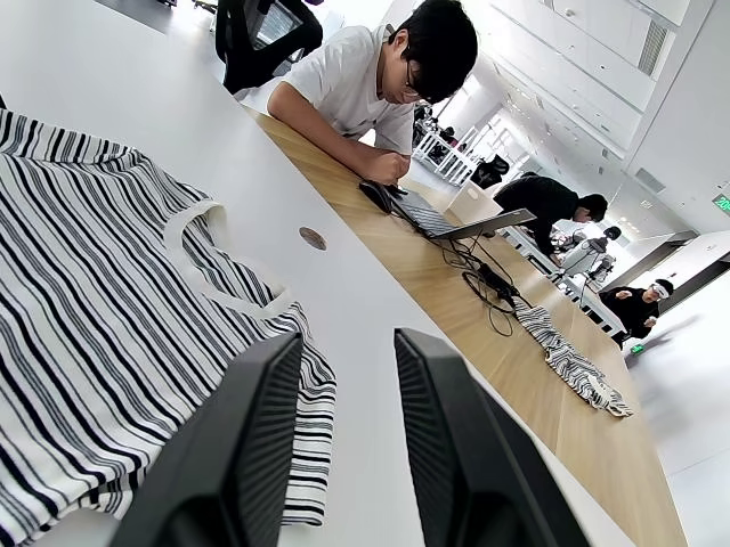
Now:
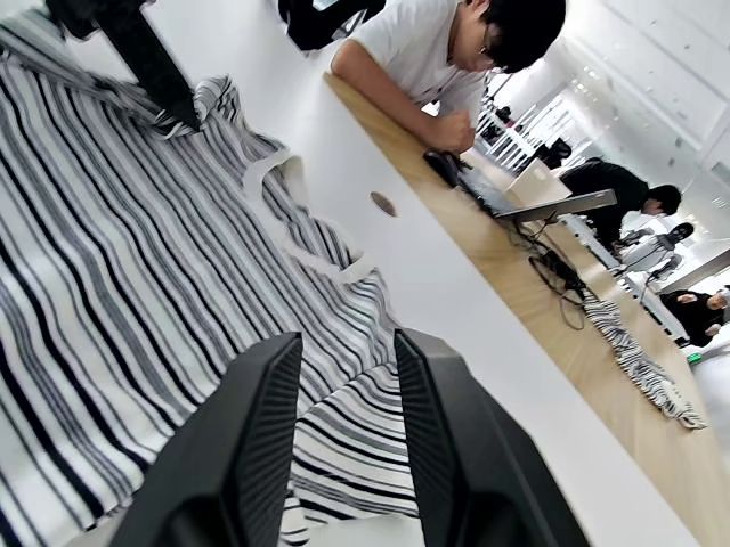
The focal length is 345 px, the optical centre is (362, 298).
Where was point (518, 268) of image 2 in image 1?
[450, 284]
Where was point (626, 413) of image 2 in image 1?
[551, 409]
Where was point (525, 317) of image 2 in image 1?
[452, 330]
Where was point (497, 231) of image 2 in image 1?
[432, 251]
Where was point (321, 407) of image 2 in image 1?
hidden
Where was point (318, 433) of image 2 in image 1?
hidden
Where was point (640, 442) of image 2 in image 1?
[563, 435]
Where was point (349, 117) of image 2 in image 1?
[281, 157]
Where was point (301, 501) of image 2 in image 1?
hidden
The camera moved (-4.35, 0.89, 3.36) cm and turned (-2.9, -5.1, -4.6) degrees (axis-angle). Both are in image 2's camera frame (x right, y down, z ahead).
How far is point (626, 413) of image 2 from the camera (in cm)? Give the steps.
Match in image 1: (551, 409)
Lens distortion: small
With the camera's turn undone = (551, 409) rotated by (2.9, 5.1, 4.6) degrees = (580, 412)
Shift in x = 580 − 626 = -46 px
Pixels from centre = 580 − 362 = 218 px
Depth = (focal length × move right − pixels from centre × move ahead) / shift = (345 × (-4.35) − 218 × 3.36) / (-46) = (-1500.75 − 732.48) / (-46) = -2233.23 / (-46) = 48.5 cm
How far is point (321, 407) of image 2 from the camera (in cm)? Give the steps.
Match in image 1: hidden, so can't triangulate
Depth ≈ 19.6 cm
